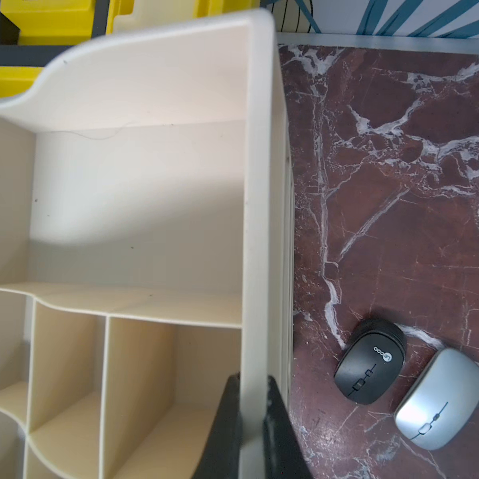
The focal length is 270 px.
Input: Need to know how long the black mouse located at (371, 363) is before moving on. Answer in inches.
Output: Approximately 3.9 inches
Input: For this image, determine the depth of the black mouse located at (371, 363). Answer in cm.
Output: Approximately 31.0 centimetres
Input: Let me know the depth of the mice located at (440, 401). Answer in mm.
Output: Approximately 301 millimetres
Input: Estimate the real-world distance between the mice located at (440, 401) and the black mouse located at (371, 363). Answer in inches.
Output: Approximately 3.2 inches
